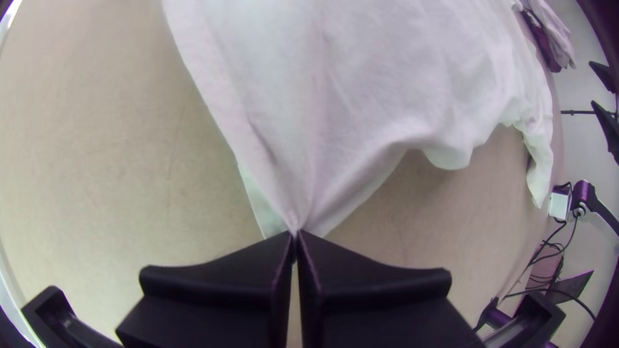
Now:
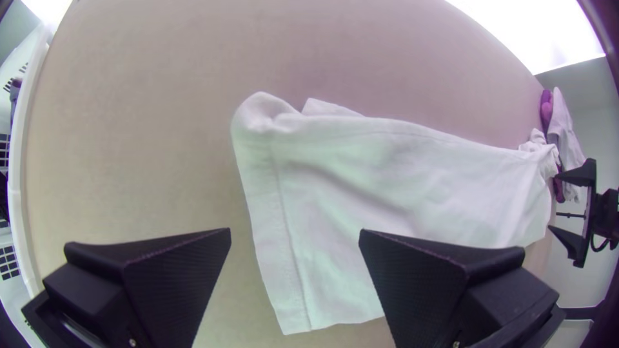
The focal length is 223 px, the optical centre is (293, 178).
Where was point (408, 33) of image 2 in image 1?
out of view
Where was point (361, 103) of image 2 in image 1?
out of view
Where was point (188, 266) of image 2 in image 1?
on the gripper
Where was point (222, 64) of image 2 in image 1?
out of view
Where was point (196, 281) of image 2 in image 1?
on the gripper
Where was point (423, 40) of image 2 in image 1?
out of view
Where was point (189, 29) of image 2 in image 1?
out of view
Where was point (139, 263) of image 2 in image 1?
on the gripper
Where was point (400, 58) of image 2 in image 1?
out of view
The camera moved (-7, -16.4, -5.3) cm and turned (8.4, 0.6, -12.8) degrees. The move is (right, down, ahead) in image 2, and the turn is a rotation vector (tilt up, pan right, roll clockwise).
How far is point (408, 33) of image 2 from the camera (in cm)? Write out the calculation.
Same point in image 1: out of view, so can't triangulate
Depth ≈ 17.7 cm
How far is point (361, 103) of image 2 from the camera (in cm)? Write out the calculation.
Same point in image 1: out of view, so can't triangulate
Depth ≈ 16.4 cm
